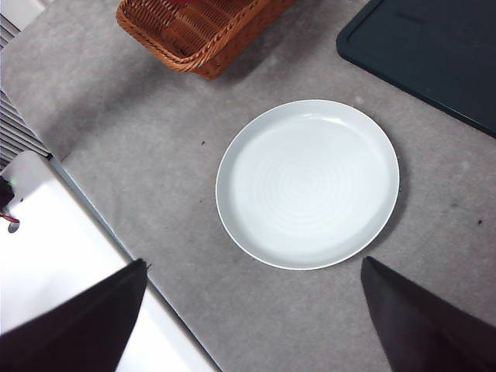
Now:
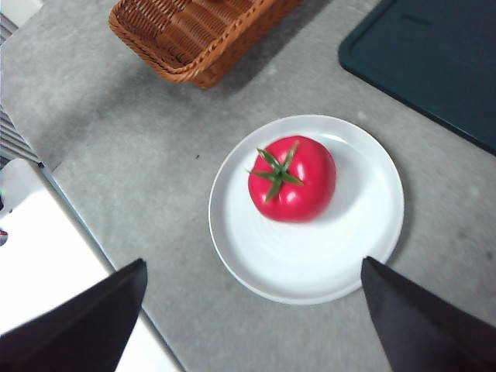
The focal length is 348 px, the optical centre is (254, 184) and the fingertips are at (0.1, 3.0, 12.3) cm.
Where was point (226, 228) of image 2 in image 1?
[233, 207]
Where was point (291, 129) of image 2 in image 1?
[291, 113]
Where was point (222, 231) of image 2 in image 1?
[228, 210]
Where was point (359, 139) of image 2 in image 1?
[357, 121]
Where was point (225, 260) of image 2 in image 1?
[232, 235]
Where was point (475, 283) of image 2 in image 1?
[467, 247]
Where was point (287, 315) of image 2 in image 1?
[292, 282]
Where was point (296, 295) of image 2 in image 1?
[300, 264]
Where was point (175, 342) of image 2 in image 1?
[186, 313]
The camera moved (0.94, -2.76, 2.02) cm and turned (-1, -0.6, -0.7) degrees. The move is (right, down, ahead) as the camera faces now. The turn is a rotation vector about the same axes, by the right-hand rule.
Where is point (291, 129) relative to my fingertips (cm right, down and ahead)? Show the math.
Match in image 1: (291, 113)
Lens distortion: small
Corrected for the turn = (291, 113) rotated by (1, 0.6, 0.7) degrees = (296, 107)
Parallax in y = 107 − 129 = -22 px
Pixels from centre = 107 − 184 = -77 px
Depth = (focal length × move down − pixels from centre × move ahead) / parallax = (348 × (-2.76) − (-77) × 2.02) / (-22) = (-960.48 − (-155.54)) / (-22) = -804.94 / (-22) = 36.6 cm
Right of the camera = (x − centre x) × depth / focal length = (291 − 254) × 36.6 / 348 = 3.9 cm
Down from the camera = (y − centre y) × depth / focal length = (129 − 184) × 36.6 / 348 = -5.8 cm
From the fingertips = (right, down, depth) − fingertips = (3.9, -5.8, 36.6) − (0.1, 3.0, 12.3) = (3.8, -8.8, 24.3) cm
Would the fingertips close on that exact spot? no
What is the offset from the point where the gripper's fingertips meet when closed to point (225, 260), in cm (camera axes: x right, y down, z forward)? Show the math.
Match in image 1: (232, 235)
Lens distortion: small
Corrected for the turn = (232, 235) rotated by (1, 0.6, 0.7) degrees = (235, 229)
Parallax in y = 229 − 260 = -31 px
Pixels from centre = 229 − 184 = 45 px
Depth = (focal length × move down − pixels from centre × move ahead) / parallax = (348 × (-2.76) − 45 × 2.02) / (-31) = (-960.48 − 90.9) / (-31) = -1051.38 / (-31) = 33.9 cm
Right of the camera = (x − centre x) × depth / focal length = (225 − 254) × 33.9 / 348 = -2.8 cm
Down from the camera = (y − centre y) × depth / focal length = (260 − 184) × 33.9 / 348 = 7.4 cm
From the fingertips = (right, down, depth) − fingertips = (-2.8, 7.4, 33.9) − (0.1, 3.0, 12.3) = (-2.9, 4.4, 21.6) cm
Would the fingertips close on that exact spot? no
